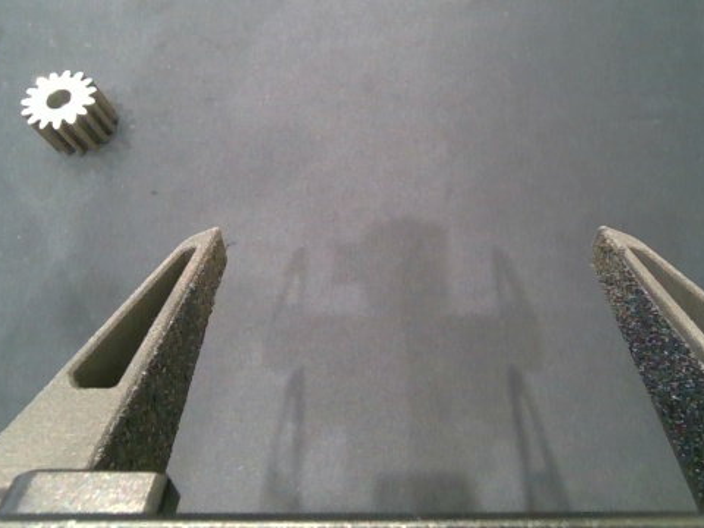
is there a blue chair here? No
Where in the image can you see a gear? (x=69, y=112)
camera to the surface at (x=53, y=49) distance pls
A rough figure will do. 326 millimetres
